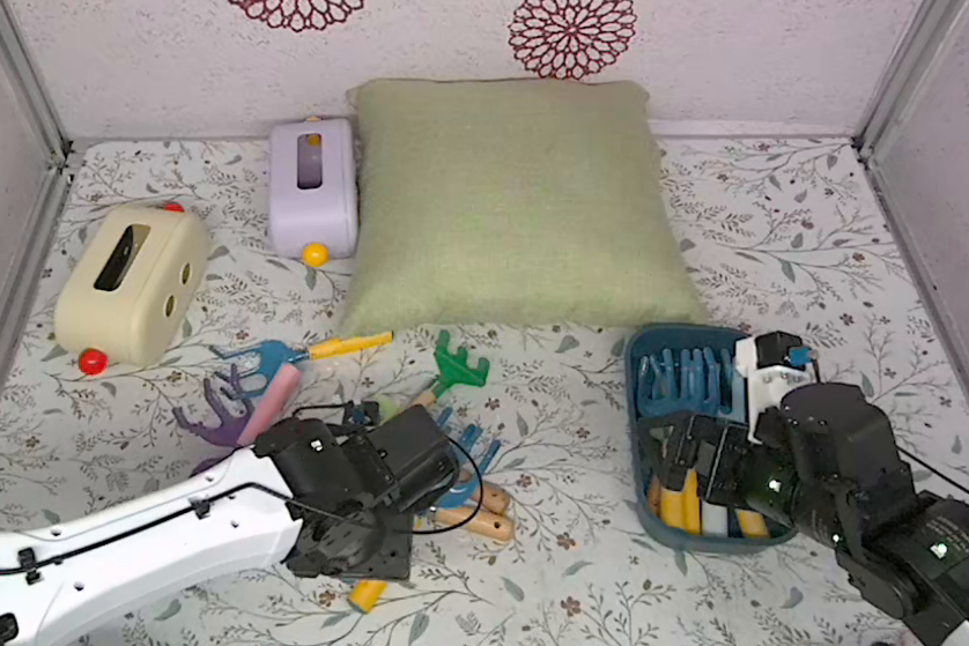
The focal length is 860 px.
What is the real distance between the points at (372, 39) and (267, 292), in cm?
36.7
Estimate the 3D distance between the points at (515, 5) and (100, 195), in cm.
61.9
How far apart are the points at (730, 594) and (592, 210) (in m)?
0.424
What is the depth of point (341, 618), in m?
0.832
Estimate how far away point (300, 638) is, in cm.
82.0
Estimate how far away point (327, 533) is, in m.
0.563
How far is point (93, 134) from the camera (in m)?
1.274
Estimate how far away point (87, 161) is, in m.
1.228
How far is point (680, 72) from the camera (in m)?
1.207
